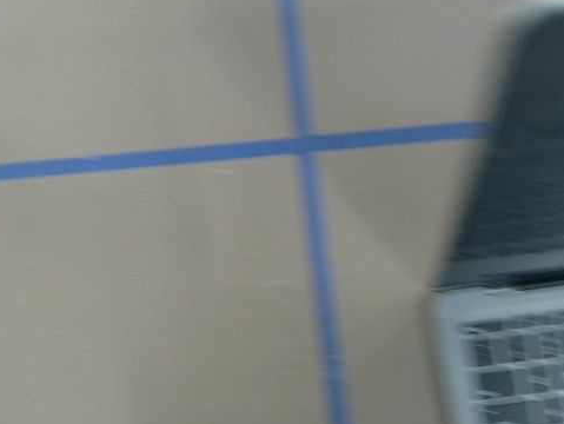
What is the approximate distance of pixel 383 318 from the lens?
325mm

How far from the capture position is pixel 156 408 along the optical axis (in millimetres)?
333

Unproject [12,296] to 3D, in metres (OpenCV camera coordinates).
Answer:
(-0.167, 0.053, 0.346)

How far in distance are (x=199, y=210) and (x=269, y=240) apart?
4.7 cm

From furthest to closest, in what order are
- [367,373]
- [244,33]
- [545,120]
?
1. [244,33]
2. [367,373]
3. [545,120]

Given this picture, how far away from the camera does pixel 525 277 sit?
0.977 ft

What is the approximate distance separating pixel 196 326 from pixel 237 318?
0.026 metres

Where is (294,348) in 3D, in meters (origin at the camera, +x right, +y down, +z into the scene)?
(0.008, 0.083, 0.328)

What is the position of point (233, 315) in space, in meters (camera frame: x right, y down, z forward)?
(-0.029, 0.063, 0.333)

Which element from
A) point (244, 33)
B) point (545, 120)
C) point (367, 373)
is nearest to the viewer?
point (545, 120)

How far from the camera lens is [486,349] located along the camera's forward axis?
30.9 cm

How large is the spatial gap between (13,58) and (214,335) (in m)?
0.215

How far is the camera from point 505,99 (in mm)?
143

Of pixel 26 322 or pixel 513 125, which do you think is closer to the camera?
pixel 513 125

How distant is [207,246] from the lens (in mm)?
337

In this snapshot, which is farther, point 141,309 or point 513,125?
point 141,309

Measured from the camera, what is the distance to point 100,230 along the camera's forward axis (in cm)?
34.4

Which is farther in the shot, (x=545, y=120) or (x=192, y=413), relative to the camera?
(x=192, y=413)

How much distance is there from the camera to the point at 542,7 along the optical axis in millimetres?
115

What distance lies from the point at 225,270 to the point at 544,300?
0.628 ft

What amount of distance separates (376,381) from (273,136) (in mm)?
161

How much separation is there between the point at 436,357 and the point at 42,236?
25.2cm

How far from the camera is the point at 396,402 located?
0.321 meters
